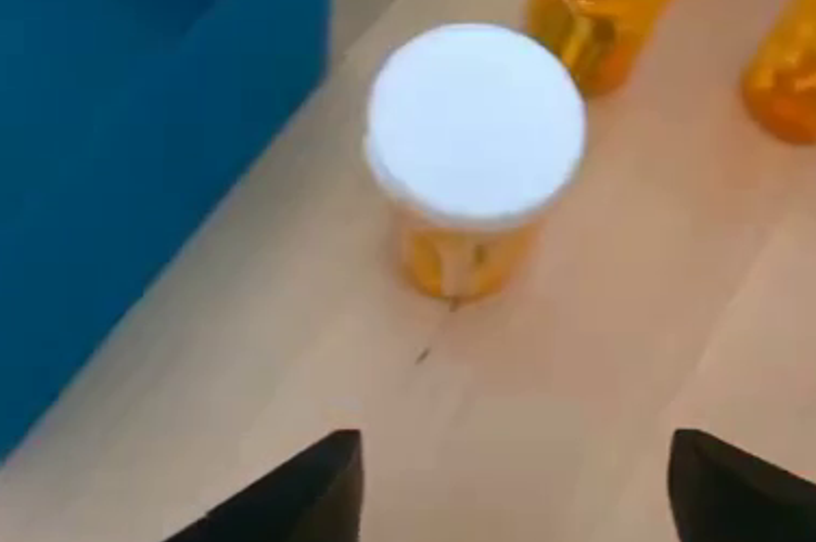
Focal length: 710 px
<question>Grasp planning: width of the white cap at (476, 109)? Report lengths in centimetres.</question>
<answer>5.0 centimetres</answer>
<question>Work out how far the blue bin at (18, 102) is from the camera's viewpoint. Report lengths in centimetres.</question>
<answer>21.8 centimetres</answer>
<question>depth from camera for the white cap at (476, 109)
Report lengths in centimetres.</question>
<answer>15.7 centimetres</answer>
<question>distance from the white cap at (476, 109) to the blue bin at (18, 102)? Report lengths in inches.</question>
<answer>6.1 inches</answer>
